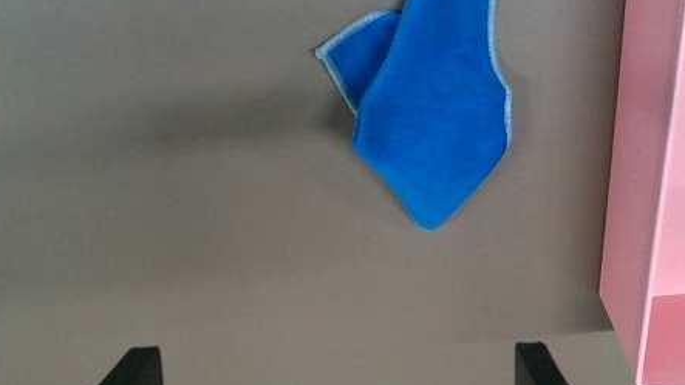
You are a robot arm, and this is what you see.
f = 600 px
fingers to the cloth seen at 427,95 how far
28.2cm
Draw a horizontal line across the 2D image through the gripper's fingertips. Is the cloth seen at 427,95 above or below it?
above
